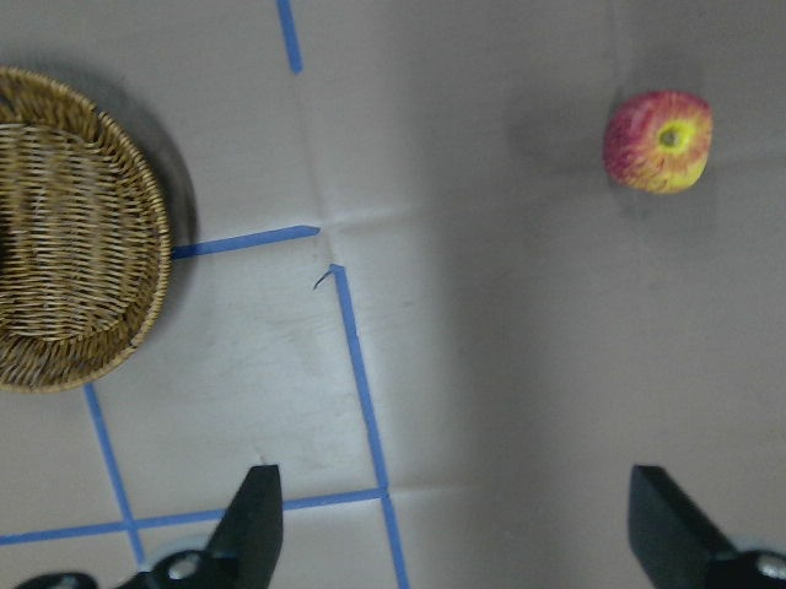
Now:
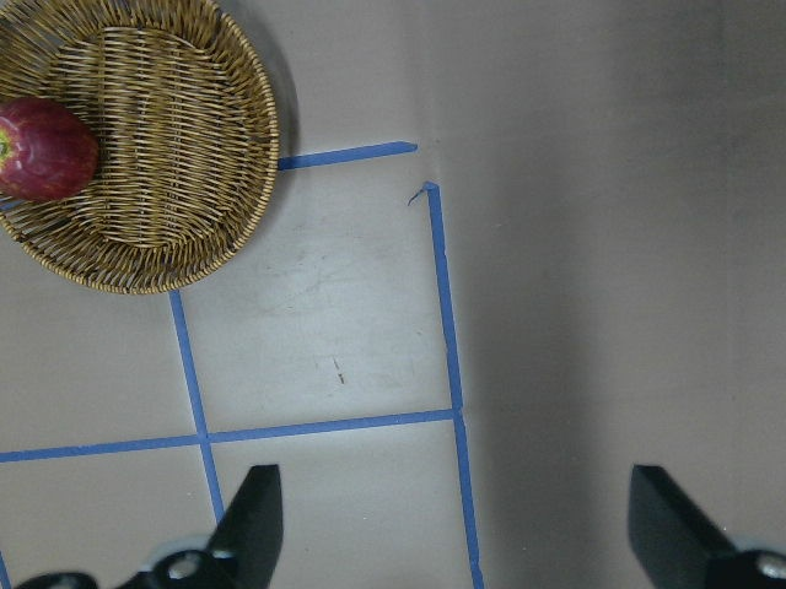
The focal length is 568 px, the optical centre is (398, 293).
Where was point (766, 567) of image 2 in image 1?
on the gripper
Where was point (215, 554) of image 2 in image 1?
on the gripper
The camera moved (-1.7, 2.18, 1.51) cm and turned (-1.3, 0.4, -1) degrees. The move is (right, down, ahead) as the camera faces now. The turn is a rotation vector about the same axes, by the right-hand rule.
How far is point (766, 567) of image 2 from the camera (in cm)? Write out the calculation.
Match in image 1: it moves with the camera, so can't triangulate
Depth by eye ≈ 9.8 cm
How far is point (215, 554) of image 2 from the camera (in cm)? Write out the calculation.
Match in image 1: it moves with the camera, so can't triangulate
Depth by eye ≈ 11.1 cm
